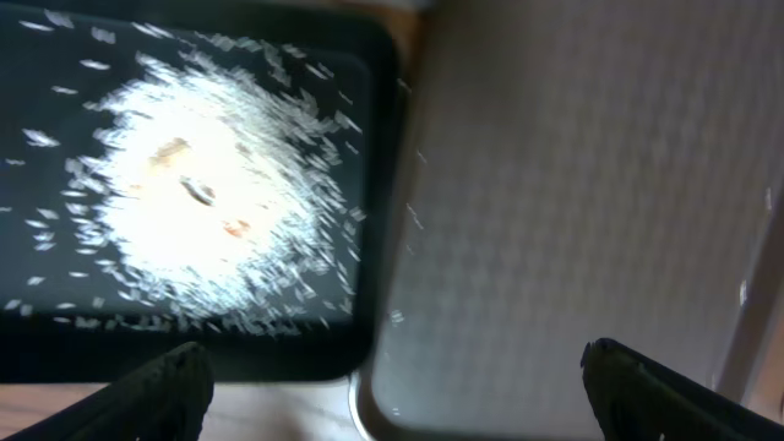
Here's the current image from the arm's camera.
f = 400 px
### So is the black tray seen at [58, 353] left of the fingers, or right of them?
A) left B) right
A

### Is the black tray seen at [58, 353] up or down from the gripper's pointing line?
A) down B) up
A

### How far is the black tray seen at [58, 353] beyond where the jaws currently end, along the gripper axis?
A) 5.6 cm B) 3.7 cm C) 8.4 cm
C

